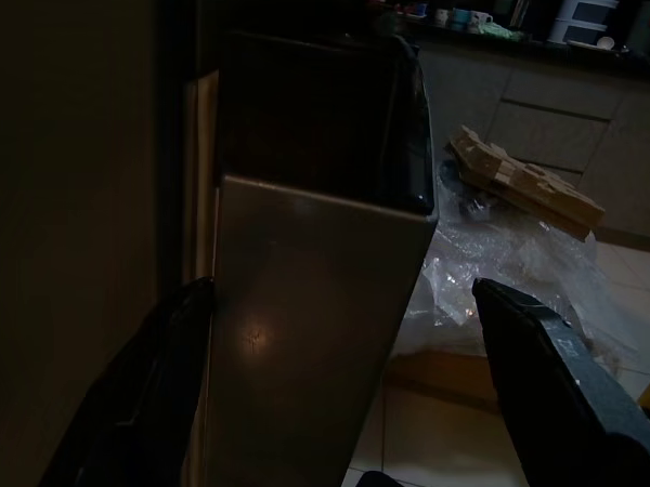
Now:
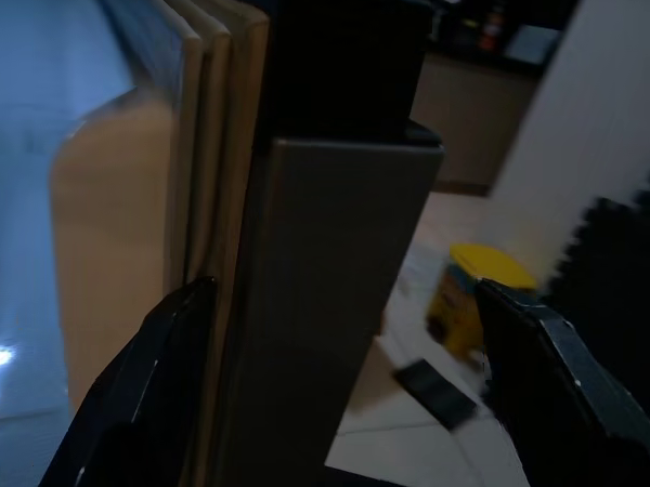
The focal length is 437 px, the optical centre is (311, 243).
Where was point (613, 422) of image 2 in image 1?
on the gripper
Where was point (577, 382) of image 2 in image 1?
on the gripper
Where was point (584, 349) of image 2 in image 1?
on the gripper
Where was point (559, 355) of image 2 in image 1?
on the gripper
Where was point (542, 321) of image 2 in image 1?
on the gripper
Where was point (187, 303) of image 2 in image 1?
on the gripper
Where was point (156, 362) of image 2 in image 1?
on the gripper
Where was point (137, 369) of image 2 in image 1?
on the gripper
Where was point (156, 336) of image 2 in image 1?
on the gripper
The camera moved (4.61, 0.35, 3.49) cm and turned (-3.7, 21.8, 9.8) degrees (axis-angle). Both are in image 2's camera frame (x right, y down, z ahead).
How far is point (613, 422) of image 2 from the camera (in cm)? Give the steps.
Same point in image 1: it moves with the camera, so can't triangulate
Estimated depth: about 6.5 cm
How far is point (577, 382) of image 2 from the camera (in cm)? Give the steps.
Same point in image 1: it moves with the camera, so can't triangulate
Estimated depth: about 7.1 cm
